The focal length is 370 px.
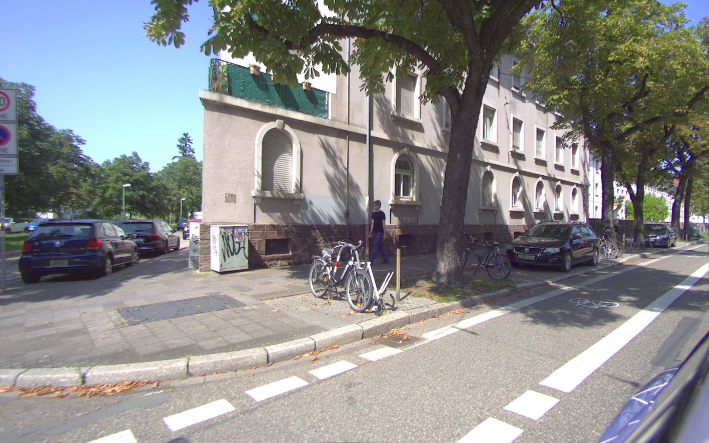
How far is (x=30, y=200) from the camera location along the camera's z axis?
2223 cm

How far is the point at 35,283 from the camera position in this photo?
834 cm

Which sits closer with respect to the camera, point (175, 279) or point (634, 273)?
point (175, 279)

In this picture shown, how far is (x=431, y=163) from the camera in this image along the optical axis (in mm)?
14388

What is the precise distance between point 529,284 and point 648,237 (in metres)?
17.1

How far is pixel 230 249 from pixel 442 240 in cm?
477

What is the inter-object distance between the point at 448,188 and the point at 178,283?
5.94m

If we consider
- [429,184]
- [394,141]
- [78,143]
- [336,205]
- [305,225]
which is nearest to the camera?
[305,225]

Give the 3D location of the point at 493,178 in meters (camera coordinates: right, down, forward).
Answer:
(6.96, -1.81, 17.82)

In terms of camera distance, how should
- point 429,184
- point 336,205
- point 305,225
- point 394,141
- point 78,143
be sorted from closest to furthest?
point 305,225 → point 336,205 → point 394,141 → point 429,184 → point 78,143

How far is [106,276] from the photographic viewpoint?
859 centimetres

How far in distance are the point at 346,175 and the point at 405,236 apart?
3580 millimetres

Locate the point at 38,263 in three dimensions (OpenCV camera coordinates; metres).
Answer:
(-6.81, 0.98, 8.02)

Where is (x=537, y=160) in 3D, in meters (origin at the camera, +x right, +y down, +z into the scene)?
(10.70, -3.11, 20.94)

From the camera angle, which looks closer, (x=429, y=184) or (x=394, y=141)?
(x=394, y=141)

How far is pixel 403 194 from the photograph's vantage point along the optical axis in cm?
1376

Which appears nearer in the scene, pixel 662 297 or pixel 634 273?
pixel 662 297

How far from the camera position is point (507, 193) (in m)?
18.5

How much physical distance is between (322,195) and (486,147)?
9.91 m

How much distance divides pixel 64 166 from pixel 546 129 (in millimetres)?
34217

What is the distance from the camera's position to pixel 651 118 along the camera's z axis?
1583cm

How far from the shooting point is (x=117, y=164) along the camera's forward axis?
39.0 meters

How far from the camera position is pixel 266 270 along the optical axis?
29.3 ft
